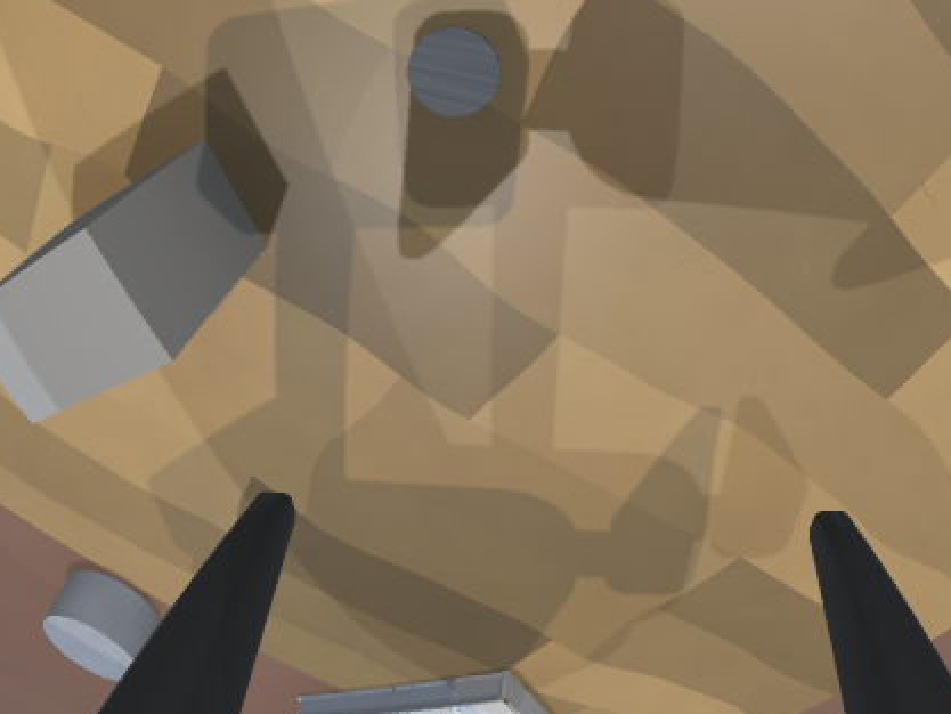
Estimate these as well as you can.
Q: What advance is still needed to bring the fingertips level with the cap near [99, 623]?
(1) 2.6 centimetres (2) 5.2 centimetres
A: 2
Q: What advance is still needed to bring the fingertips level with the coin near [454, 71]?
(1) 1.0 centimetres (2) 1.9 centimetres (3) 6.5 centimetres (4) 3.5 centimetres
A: 3
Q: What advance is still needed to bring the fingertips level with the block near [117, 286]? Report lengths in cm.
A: 1.8 centimetres.
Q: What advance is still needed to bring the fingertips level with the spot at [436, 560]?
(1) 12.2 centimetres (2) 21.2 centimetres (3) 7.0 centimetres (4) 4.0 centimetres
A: 3
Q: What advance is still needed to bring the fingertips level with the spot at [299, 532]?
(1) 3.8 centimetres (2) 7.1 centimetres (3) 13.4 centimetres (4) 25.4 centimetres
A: 2
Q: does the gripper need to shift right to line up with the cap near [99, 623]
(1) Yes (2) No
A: 2
